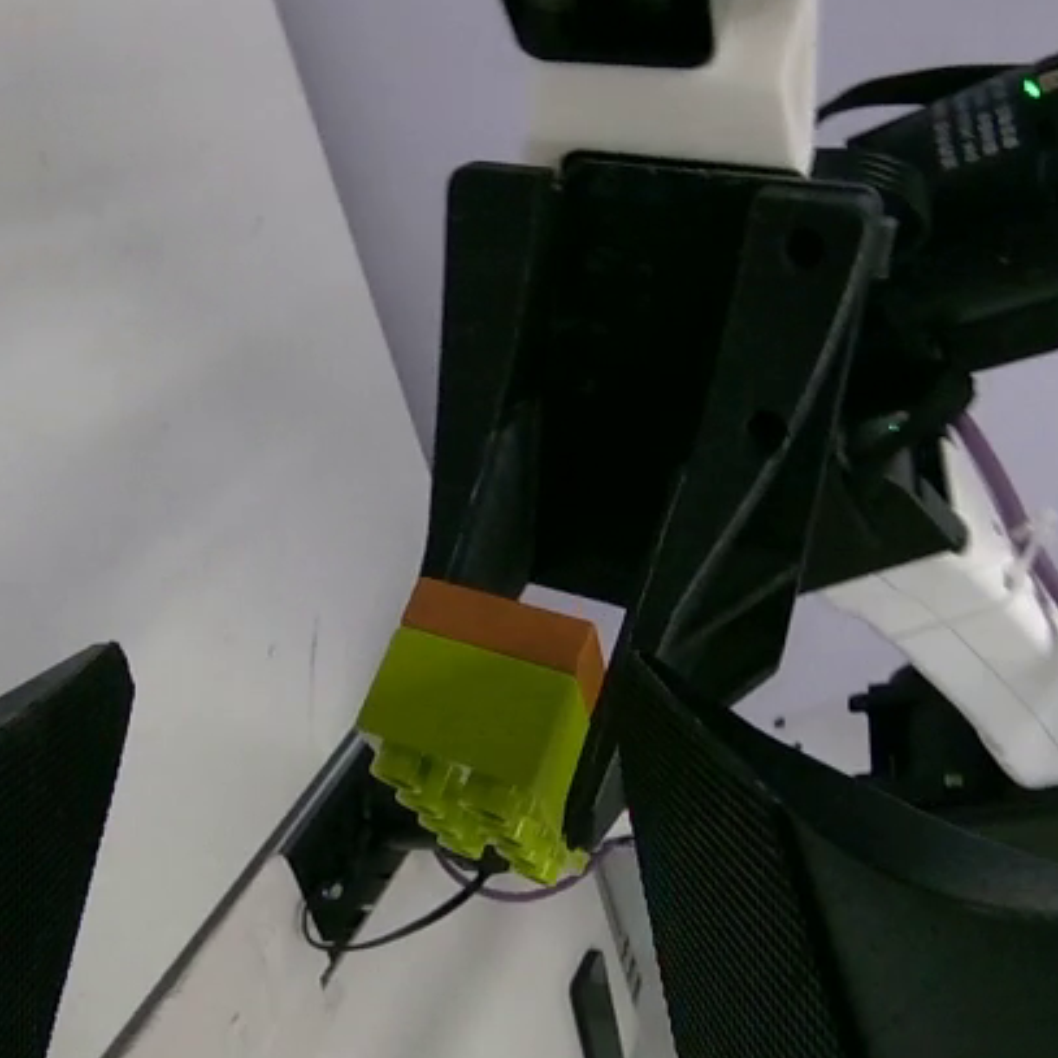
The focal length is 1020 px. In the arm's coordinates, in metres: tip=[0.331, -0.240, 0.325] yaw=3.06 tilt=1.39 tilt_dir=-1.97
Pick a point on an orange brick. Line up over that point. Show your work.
Orange brick: at (482, 619)
Where the gripper would land: left of the image
Gap right in the image ≈ 0.023 m
Gap up in the image ≈ 0.011 m
Image right, in the arm's axes = (cos(yaw), sin(yaw)) = (cos(3.06), sin(3.06)) = (-0.997, 0.082)
Image up, in the arm's axes = (-sin(yaw), cos(yaw)) = (-0.082, -0.997)
Move = gap right · image right + gap up · image up = 0.023 · (-0.997, 0.082) + 0.011 · (-0.082, -0.997) = (-0.024, -0.009) m
Goal = tip + move = (0.331, -0.240) + (-0.024, -0.009) = (0.307, -0.249) m
Length of the move = √((-0.024)² + (-0.009)²) = 0.026 m
Lined up already (within 0.02 m)? 0.026 ≥ 0.02, so no
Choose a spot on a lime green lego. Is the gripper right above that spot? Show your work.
Lime green lego: at (482, 731)
Where the gripper would land: left of the image
Gap right in the image ≈ 0.022 m
Gap up in the image ≈ -0.007 m
Image right, in the arm's axes = (cos(yaw), sin(yaw)) = (cos(3.06), sin(3.06)) = (-0.997, 0.082)
Image up, in the arm's axes = (-sin(yaw), cos(yaw)) = (-0.082, -0.997)
Move = gap right · image right + gap up · image up = 0.022 · (-0.997, 0.082) + (-0.007) · (-0.082, -0.997) = (-0.021, 0.009) m
Goal = tip + move = (0.331, -0.240) + (-0.021, 0.009) = (0.310, -0.231) m
Length of the move = √((-0.021)² + 0.009²) = 0.023 m
Lined up (within 0.02 m)? 0.023 ≥ 0.02, so no
